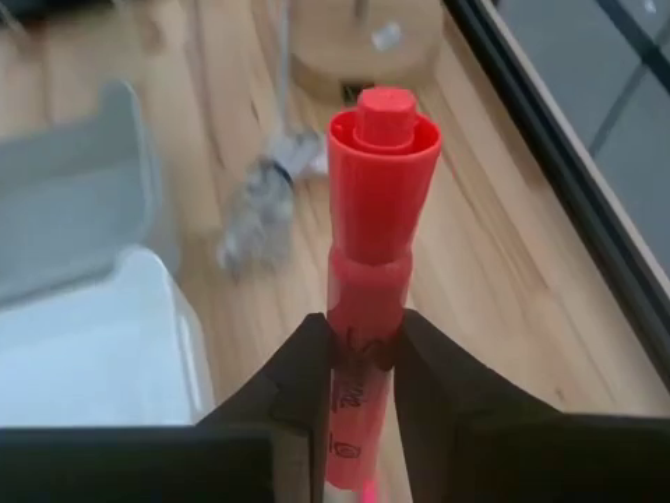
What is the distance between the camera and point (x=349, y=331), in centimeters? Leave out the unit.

9.9

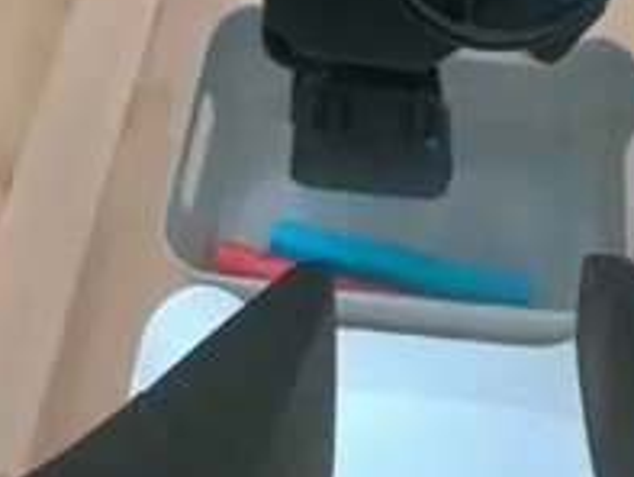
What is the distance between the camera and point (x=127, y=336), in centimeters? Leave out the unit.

48.3

